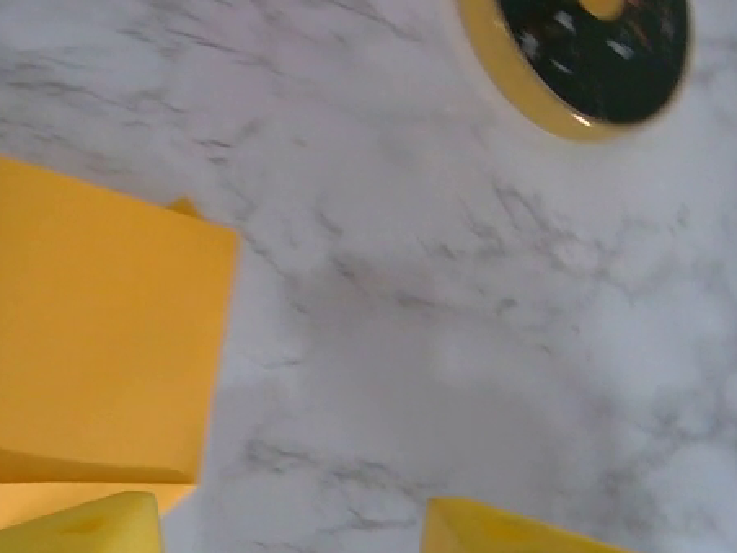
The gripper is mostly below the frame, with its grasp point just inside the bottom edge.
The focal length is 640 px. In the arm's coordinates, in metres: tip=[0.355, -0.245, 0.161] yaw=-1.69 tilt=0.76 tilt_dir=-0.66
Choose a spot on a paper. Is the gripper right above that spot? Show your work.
Paper: pixel (77, 356)
Spot straight below the gripper: (115, 457)
Error right in the picture ≈ -0.015 m
Error up in the picture ≈ 0.034 m
Picture right, in the arm's axes = (cos(yaw), sin(yaw)) = (cos(-1.69), sin(-1.69)) = (-0.119, -0.993)
Picture up, in the arm's axes = (-sin(yaw), cos(yaw)) = (0.993, -0.119)
Move = error right × picture right + error up × picture up = -0.015 × (-0.119, -0.993) + 0.034 × (0.993, -0.119) = (0.036, 0.011) m
Goal = tip + move = (0.355, -0.245) + (0.036, 0.011) = (0.391, -0.234) m
Distance to move = √(0.036² + 0.011²) = 0.038 m
Lined up (within 0.02 m)? 0.038 ≥ 0.02, so no
